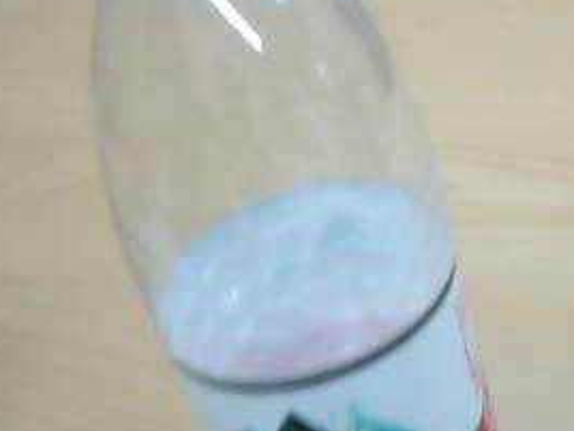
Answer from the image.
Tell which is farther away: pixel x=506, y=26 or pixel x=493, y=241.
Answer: pixel x=506, y=26
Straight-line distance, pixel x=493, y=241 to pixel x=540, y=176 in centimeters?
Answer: 4.8 cm
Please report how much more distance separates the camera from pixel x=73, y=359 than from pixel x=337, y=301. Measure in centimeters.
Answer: 24.4 cm
